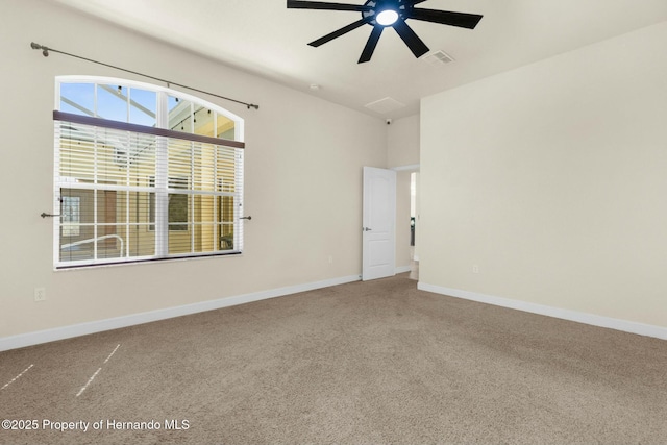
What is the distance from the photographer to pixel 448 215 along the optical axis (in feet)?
15.3

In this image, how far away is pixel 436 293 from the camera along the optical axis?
15.5 feet

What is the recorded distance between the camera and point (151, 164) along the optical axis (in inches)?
136

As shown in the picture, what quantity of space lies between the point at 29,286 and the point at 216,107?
269cm

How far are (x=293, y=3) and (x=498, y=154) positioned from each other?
3279mm

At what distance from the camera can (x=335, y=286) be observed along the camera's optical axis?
5.17m

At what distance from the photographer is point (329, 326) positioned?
3273 mm

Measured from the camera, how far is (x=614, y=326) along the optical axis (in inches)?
127

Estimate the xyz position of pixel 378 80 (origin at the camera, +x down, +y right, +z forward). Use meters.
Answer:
(-2.02, 0.65, 4.27)

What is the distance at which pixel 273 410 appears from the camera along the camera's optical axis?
185 centimetres

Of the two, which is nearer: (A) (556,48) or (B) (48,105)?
(B) (48,105)

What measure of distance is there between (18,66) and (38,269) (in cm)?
184

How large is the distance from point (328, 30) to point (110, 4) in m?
2.05

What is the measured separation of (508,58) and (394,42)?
4.90 ft

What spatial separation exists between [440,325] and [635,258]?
2.12 meters

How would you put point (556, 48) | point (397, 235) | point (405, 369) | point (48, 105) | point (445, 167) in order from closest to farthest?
point (405, 369)
point (48, 105)
point (556, 48)
point (445, 167)
point (397, 235)

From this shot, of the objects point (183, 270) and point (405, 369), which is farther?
point (183, 270)

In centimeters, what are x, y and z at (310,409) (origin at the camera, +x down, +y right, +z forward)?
(115, -15, 186)

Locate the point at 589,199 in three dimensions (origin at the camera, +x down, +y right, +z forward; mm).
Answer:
(-260, 2900, 3402)

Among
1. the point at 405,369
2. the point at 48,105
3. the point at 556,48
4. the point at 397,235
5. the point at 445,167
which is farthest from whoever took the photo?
the point at 397,235

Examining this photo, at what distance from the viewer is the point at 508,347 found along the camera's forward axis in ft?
9.07

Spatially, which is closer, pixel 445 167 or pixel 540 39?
pixel 540 39

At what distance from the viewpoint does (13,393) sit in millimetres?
1980
